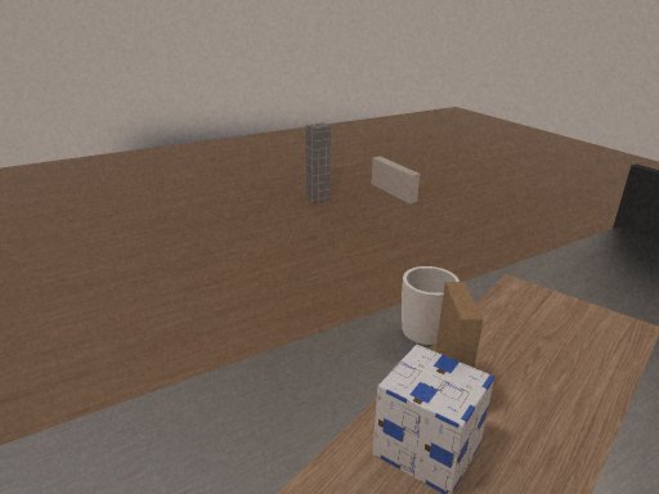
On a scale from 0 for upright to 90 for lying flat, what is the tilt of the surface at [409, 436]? 0°
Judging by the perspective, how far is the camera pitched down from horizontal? 27°
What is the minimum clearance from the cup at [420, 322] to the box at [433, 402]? 12 cm
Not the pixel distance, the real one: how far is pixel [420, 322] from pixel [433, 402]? 21 cm
